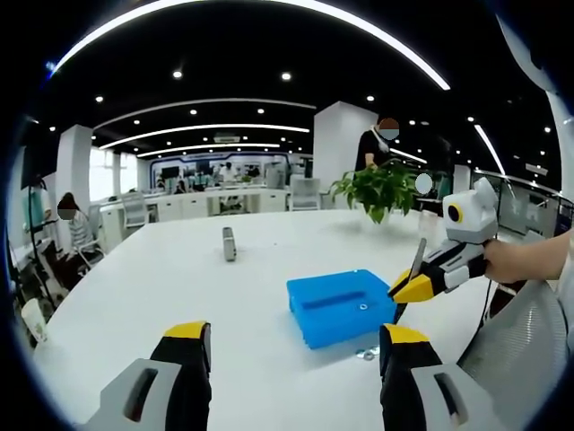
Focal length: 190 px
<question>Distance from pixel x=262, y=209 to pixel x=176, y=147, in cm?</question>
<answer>Approx. 440.2 cm</answer>
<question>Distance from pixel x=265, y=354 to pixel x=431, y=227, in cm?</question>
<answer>Approx. 70.5 cm</answer>
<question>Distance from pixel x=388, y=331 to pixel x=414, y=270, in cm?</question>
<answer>Approx. 13.3 cm</answer>
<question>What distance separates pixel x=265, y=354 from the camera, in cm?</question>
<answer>Approx. 21.8 cm</answer>
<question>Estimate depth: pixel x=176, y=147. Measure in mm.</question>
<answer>Approx. 4577 mm</answer>
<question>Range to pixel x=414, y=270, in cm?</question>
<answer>Approx. 19.3 cm</answer>
